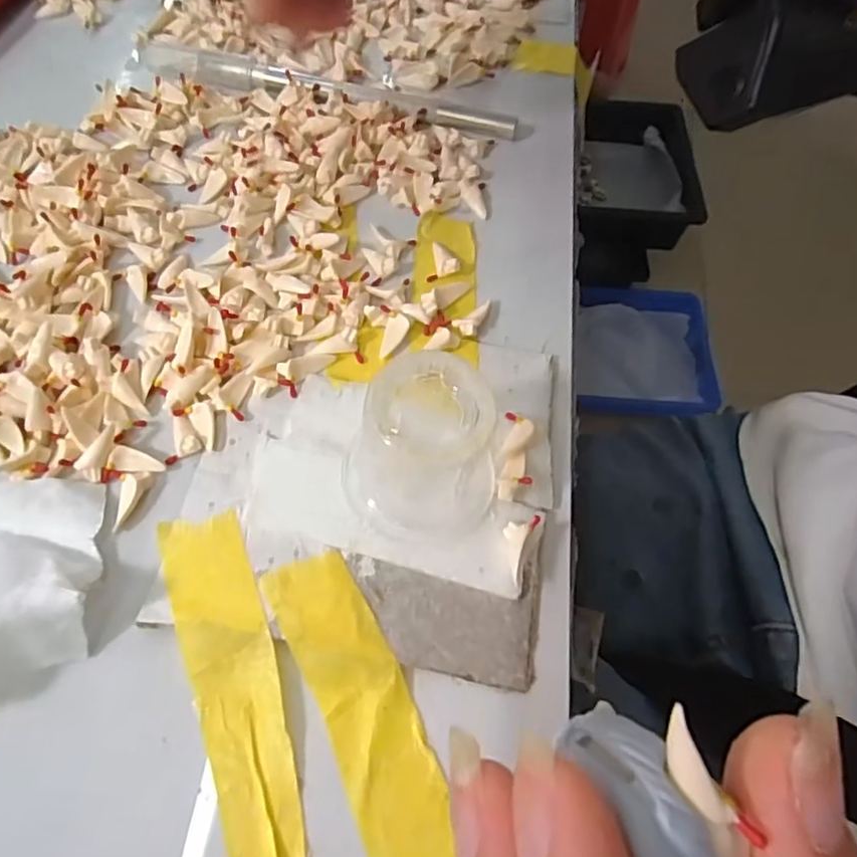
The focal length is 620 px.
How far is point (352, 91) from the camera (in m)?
0.231
